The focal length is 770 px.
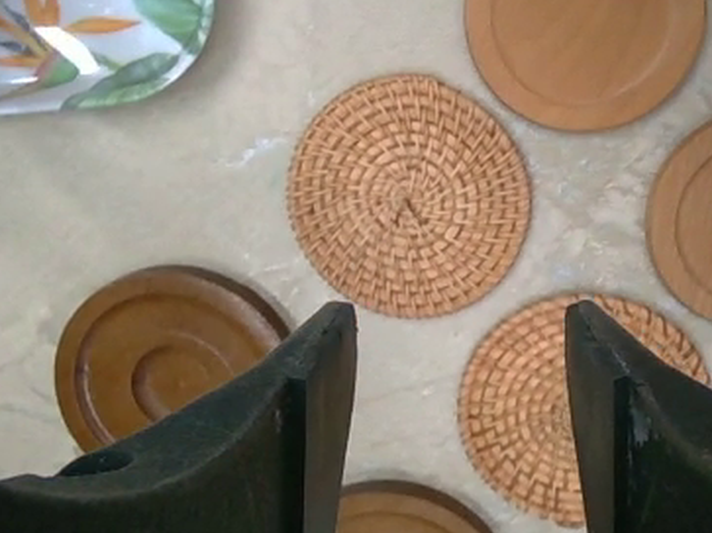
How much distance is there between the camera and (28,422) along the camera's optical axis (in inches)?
15.03

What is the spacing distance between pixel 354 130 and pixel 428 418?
0.129 meters

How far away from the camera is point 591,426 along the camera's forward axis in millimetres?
114

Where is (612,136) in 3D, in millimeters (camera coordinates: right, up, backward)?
(101, 51, -292)

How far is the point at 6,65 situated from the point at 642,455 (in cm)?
32.0

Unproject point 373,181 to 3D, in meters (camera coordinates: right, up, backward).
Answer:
(0.008, 0.034, -0.311)

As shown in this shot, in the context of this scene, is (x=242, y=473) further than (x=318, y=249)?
No

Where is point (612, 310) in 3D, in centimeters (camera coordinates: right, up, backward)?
(10.5, -1.8, -30.5)

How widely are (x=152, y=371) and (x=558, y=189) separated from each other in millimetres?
192

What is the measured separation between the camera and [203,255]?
341 mm

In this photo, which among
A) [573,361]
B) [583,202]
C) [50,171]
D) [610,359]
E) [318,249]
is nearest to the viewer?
[610,359]

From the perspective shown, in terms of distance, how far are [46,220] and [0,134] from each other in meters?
0.040

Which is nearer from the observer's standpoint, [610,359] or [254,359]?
[610,359]

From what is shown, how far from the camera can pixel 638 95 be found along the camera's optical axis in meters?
0.280

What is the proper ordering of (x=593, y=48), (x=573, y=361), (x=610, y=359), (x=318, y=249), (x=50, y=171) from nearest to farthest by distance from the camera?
(x=610, y=359) → (x=573, y=361) → (x=593, y=48) → (x=318, y=249) → (x=50, y=171)

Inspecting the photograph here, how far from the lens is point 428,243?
0.314 m

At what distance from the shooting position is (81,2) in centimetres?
31.7

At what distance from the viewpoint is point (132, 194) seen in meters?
0.340

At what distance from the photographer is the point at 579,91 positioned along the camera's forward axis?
285mm

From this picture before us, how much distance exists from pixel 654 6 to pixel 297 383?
233 mm

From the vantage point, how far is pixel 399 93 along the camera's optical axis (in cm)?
30.0

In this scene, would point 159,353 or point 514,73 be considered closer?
point 514,73

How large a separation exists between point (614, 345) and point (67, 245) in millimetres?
291
